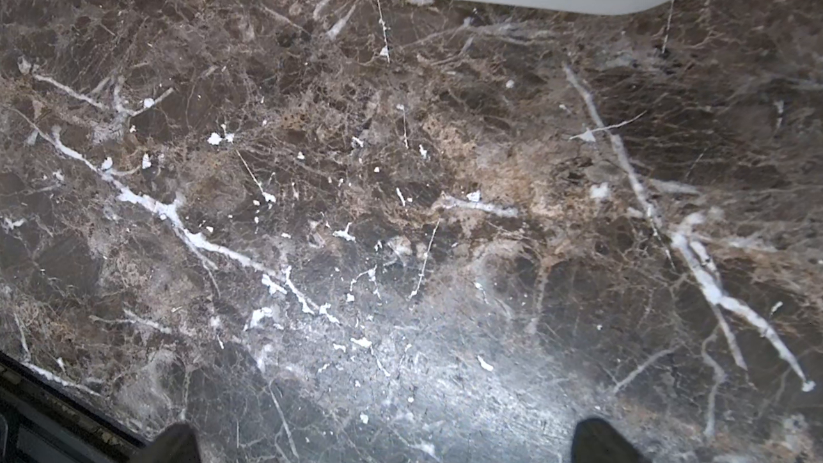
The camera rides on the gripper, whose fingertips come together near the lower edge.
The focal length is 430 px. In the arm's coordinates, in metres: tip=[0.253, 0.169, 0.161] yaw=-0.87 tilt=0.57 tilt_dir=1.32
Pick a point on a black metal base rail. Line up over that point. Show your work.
Black metal base rail: at (46, 415)
Spot straight below the gripper: (478, 295)
Offset right in the picture ~ -0.357 m
Offset up in the picture ~ -0.120 m
Picture right, in the arm's axes = (cos(yaw), sin(yaw)) = (cos(-0.87), sin(-0.87)) = (0.645, -0.764)
Picture up, in the arm's axes = (-sin(yaw), cos(yaw)) = (0.764, 0.645)
Move = offset right * picture right + offset up * picture up = -0.357 * (0.645, -0.764) + (-0.120) * (0.764, 0.645) = (-0.322, 0.195) m
Goal = tip + move = (0.253, 0.169) + (-0.322, 0.195) = (-0.069, 0.364) m
Length of the move = sqrt((-0.322)**2 + 0.195**2) = 0.376 m
Lined up before the move (within 0.02 m)? 0.376 >= 0.02, so no
